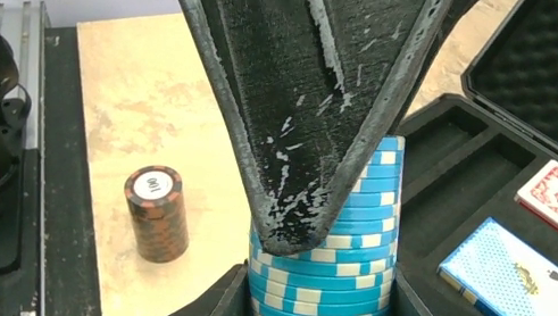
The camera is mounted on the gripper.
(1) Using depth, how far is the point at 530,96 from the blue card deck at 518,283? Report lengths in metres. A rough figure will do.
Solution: Somewhere around 0.23 m.
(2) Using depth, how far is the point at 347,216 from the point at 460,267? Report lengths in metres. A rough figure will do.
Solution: Somewhere around 0.25 m.
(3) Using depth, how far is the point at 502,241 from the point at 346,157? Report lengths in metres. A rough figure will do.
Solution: Somewhere around 0.30 m.
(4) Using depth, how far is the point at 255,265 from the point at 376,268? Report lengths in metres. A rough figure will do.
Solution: Somewhere around 0.03 m.
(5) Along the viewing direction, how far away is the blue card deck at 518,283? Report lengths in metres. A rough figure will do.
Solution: About 0.32 m.
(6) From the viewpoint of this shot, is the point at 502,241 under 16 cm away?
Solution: No.
